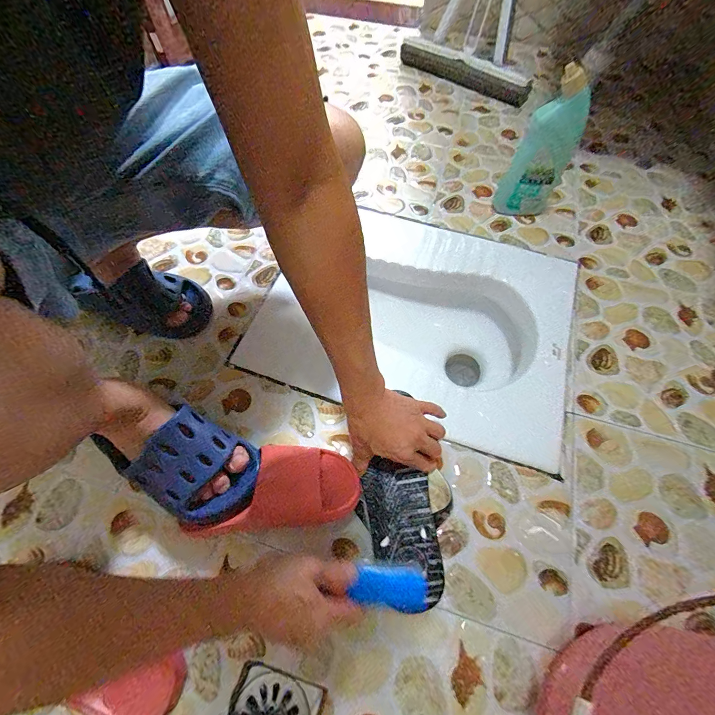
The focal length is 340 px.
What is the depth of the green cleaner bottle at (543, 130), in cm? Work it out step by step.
Edge pixels: (583, 68), (510, 216)
Physical size ≈ 30.5 cm
Size in pixels = √((583 − 510)² + (216 − 68)²) = 165 px
Distance = focal length × physical size ÷ size in pixels = 340 × 30.5 ÷ 165 = 62.8 cm
